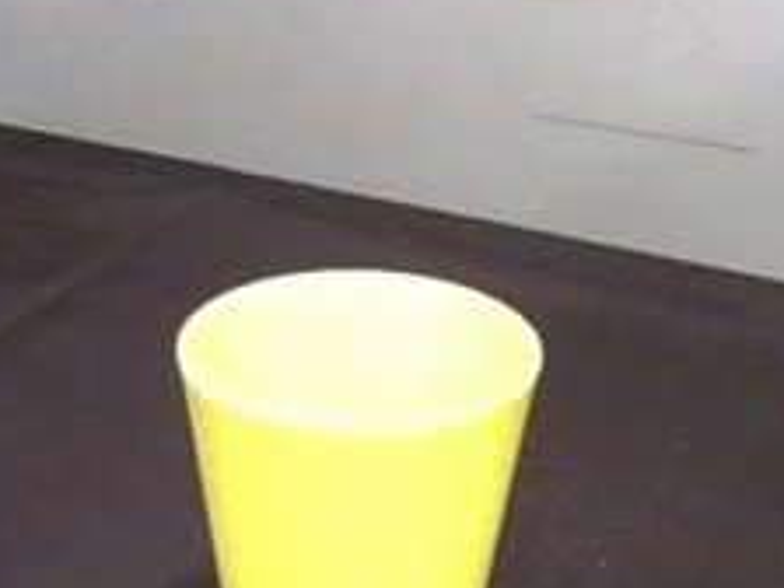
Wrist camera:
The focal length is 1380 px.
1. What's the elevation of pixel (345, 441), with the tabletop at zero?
around 8.2 centimetres
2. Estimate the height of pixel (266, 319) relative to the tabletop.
around 7.6 centimetres
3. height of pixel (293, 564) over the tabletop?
around 5.5 centimetres
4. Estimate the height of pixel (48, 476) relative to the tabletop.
around 0.0 centimetres
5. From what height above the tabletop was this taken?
around 19.5 centimetres
